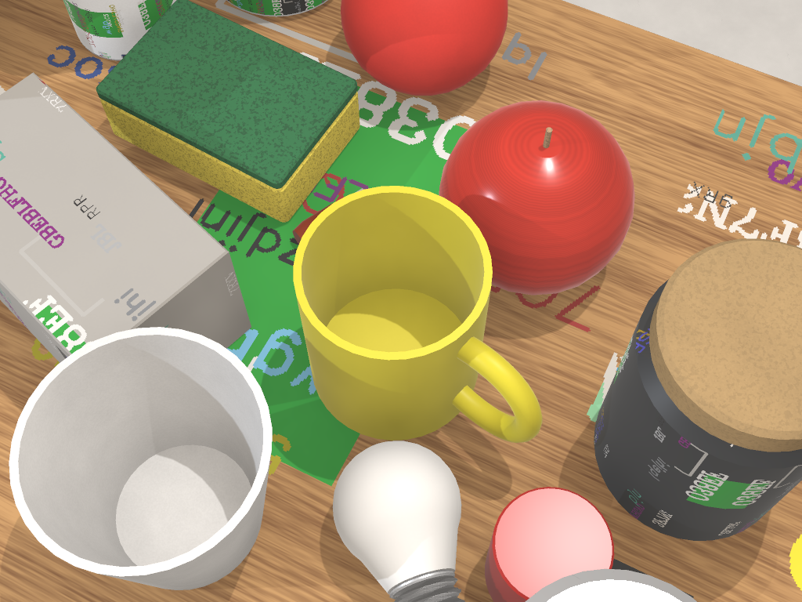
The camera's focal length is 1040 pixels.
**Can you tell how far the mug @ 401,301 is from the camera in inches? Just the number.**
18.1

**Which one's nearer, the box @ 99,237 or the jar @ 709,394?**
jar

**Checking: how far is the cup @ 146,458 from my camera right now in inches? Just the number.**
16.7

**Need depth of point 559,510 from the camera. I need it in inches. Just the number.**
14.8

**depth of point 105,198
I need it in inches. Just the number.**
16.1

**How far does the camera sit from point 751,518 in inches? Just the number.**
15.3

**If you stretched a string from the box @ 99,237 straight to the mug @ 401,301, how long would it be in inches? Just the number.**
5.2

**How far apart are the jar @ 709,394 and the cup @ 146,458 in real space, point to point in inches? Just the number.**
9.0

